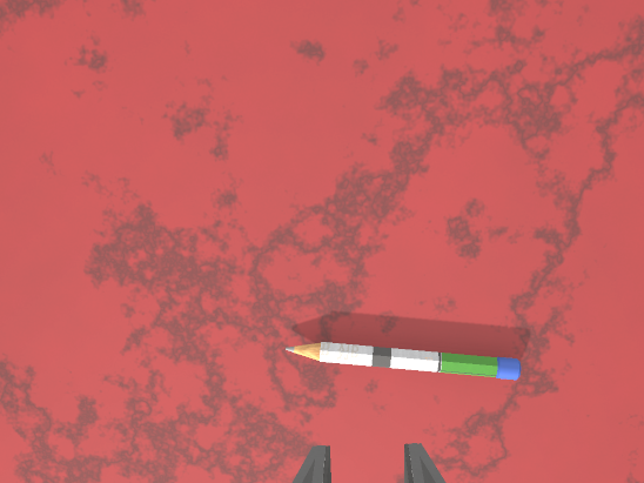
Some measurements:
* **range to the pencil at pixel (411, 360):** 27.0cm.
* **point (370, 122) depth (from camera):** 25.8cm.
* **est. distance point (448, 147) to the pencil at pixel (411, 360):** 9.1cm.
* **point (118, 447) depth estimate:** 29.9cm.
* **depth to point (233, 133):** 26.3cm.
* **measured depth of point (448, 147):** 25.8cm.
